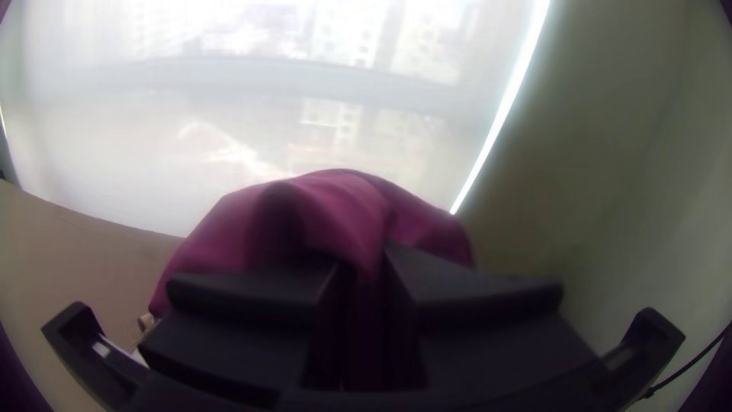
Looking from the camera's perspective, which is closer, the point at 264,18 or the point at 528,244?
the point at 264,18

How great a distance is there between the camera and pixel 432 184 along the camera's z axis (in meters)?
0.58

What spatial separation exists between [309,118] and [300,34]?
0.501 ft

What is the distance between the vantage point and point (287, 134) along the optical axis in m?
0.47

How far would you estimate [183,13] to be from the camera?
11.98 inches

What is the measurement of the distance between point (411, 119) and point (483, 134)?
168 mm

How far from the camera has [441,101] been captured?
462 millimetres

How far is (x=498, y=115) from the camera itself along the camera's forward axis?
1.593 feet

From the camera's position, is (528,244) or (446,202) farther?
(446,202)

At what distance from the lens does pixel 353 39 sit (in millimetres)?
383

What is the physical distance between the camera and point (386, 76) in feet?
1.40

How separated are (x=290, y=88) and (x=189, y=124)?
0.751ft

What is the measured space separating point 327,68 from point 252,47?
0.13 meters

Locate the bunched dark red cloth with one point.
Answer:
[321,209]

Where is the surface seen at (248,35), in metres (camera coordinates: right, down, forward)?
(-0.196, -0.230, 0.356)

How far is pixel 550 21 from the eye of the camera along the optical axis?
343 mm

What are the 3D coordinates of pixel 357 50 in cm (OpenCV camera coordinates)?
(-1.6, -20.3, 39.5)

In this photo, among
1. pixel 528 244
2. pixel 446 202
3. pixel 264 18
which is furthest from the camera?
pixel 446 202
